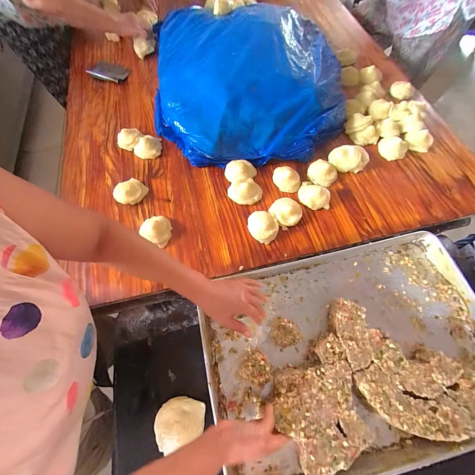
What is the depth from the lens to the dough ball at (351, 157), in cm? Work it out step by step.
Edges: (327, 158), (369, 158)
Actual size parallel to the image plane: about 12.1 cm
Apparent size = 369 - 327 = 42 px
Focal length: about 220 px
Depth = focal length * actual size / apparent size = 220 * 12.1 / 42 = 63.4 cm
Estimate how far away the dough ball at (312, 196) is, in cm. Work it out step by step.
Edges: (297, 195), (330, 195)
Actual size parallel to the image plane: about 9.0 cm
Apparent size = 330 - 297 = 33 px
Depth = focal length * actual size / apparent size = 220 * 9.0 / 33 = 60.0 cm
